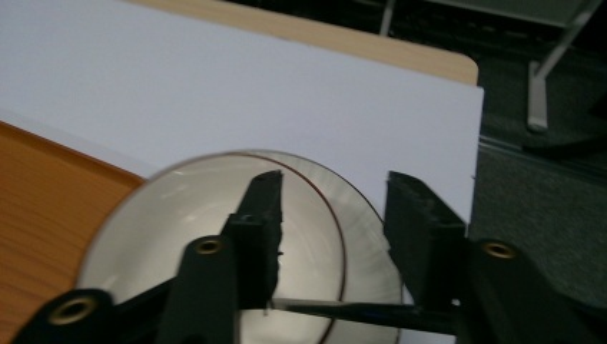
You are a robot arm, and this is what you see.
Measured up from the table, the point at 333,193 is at 23 millimetres.
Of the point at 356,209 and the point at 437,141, the point at 356,209 is higher.
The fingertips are 108 millimetres off the table.
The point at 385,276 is 18 millimetres above the table.
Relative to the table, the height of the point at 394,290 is 20 millimetres.
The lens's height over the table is 200 millimetres.
